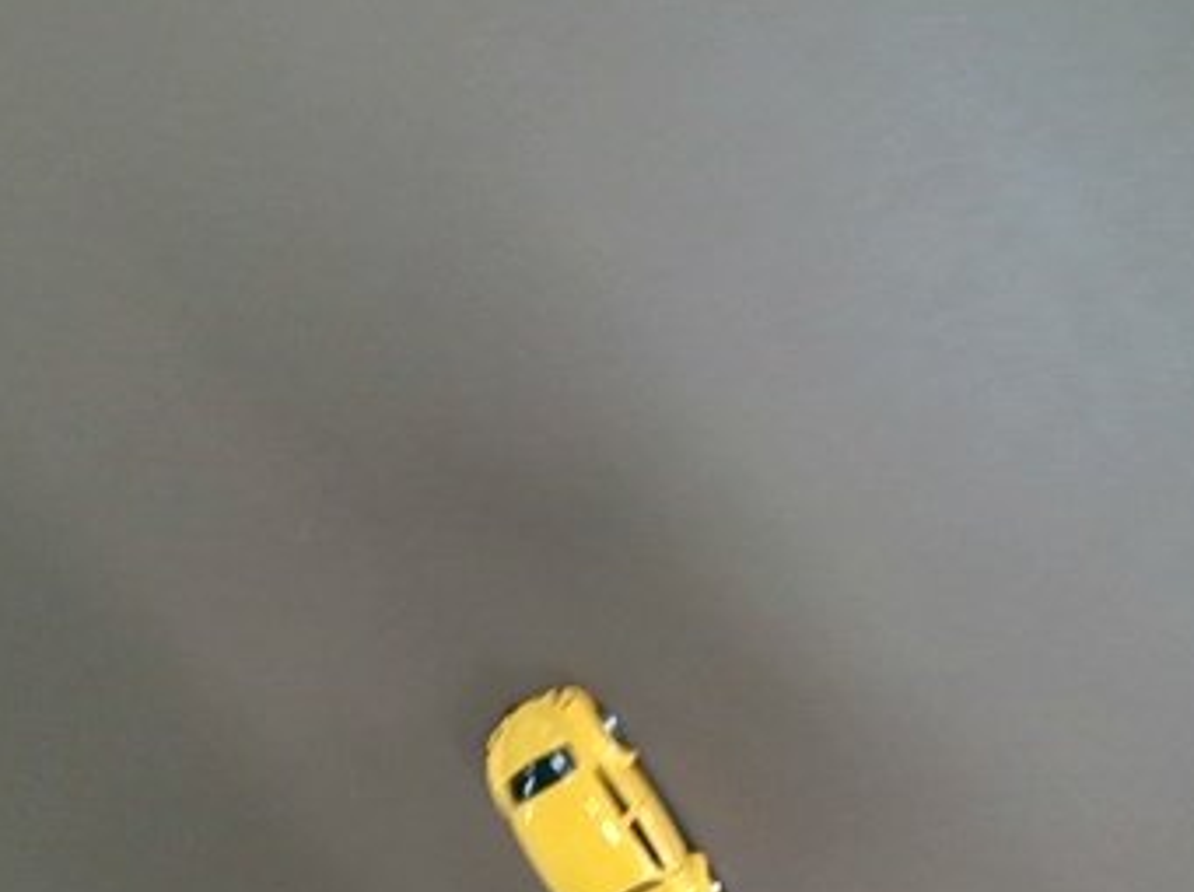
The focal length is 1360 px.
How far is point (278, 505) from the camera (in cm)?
47.4
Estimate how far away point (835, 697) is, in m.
0.465
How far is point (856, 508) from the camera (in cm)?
45.4
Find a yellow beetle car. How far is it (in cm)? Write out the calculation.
Pixel: (621, 869)
Endpoints: (543, 876), (660, 799)
Size in the image = √((660 - 543)² + (876 - 799)²) = 140 px
True size ≈ 4.7 cm
Distance = focal length × true size / size in the image = 1360 × 4.7 / 140 = 45.7 cm
